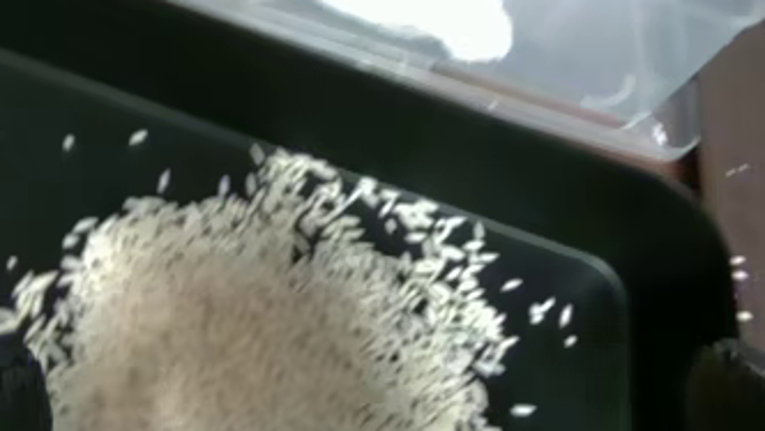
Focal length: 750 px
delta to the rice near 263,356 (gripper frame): 1.1 inches to the left, 3.0 inches down and 3.3 inches forward.
